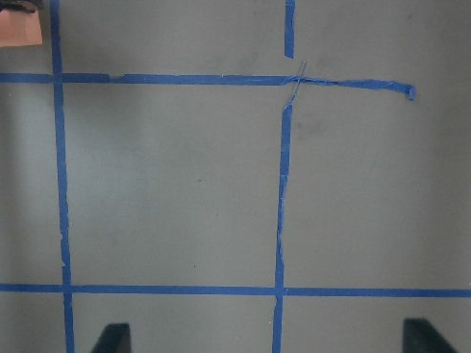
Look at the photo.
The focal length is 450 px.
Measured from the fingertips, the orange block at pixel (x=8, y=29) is 0.378 m away.
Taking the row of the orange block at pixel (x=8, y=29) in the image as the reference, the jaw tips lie below it.
